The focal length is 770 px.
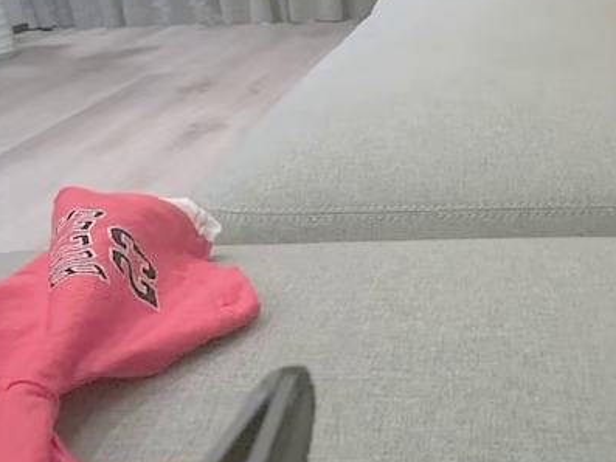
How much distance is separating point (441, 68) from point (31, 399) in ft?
2.186

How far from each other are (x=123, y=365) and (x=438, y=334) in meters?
0.122

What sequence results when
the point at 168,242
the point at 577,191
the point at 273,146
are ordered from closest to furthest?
the point at 168,242, the point at 577,191, the point at 273,146

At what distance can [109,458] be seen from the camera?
0.266m

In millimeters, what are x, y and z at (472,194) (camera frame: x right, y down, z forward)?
(126, -29, 582)

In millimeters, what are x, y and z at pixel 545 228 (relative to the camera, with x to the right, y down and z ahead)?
(177, -3, 557)

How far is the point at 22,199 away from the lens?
1.768m

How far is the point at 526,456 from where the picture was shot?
23.6 cm

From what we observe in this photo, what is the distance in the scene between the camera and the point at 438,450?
243 millimetres

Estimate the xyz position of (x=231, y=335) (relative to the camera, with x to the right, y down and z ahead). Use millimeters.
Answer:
(-32, 45, 333)

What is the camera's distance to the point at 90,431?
0.921 feet

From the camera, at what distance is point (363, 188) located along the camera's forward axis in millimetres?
611

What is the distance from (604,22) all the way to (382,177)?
24.93 inches

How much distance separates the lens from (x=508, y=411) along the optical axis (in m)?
0.257

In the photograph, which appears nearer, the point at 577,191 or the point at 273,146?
the point at 577,191

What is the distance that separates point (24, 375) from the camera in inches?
10.45

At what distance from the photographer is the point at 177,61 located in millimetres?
3088

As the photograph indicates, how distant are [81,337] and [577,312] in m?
0.199

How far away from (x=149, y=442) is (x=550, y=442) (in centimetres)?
13.7

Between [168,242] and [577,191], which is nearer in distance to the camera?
[168,242]

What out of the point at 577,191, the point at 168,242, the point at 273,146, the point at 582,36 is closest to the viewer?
the point at 168,242

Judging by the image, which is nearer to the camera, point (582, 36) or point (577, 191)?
point (577, 191)

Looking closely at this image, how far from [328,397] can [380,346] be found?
0.038 m
